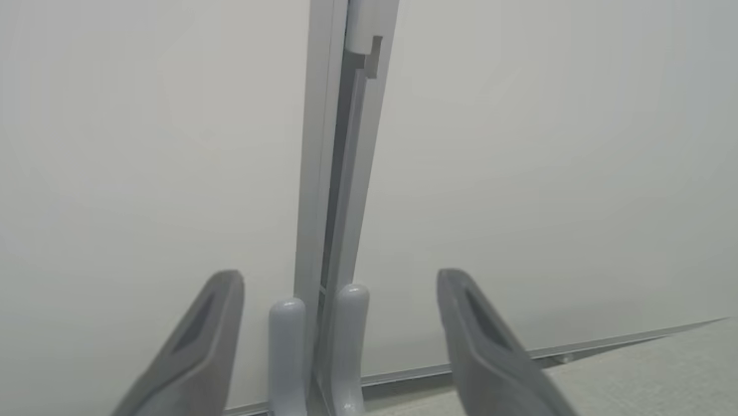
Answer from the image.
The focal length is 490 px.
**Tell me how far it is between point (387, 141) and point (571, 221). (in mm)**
Roughly 280 millimetres.

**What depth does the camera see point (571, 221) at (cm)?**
It's 61.3 centimetres away.

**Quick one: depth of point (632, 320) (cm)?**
Around 76.9 centimetres.

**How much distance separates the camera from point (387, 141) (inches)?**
The camera is 18.9 inches from point (387, 141).

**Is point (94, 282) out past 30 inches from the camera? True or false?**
false

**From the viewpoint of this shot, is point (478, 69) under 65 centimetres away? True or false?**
true

